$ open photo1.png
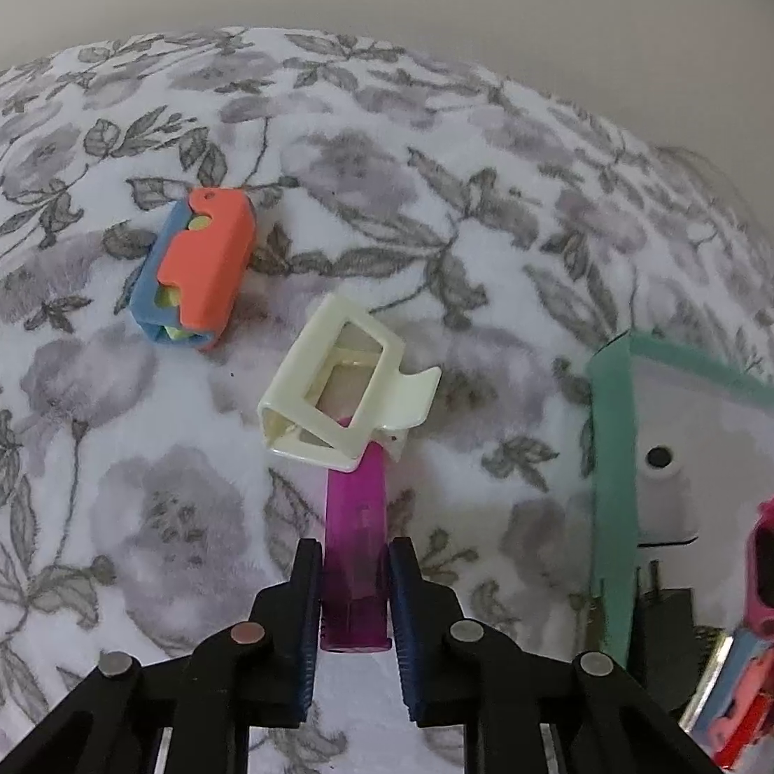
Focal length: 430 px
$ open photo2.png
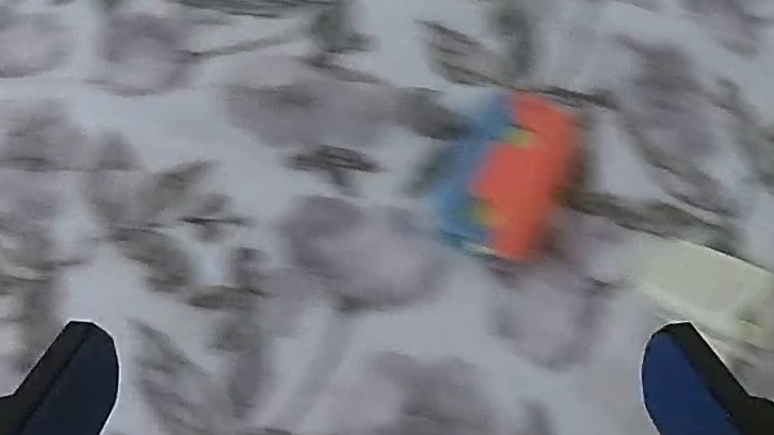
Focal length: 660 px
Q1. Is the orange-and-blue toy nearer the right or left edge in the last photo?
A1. Right

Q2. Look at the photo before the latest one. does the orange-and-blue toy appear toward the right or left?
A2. Left

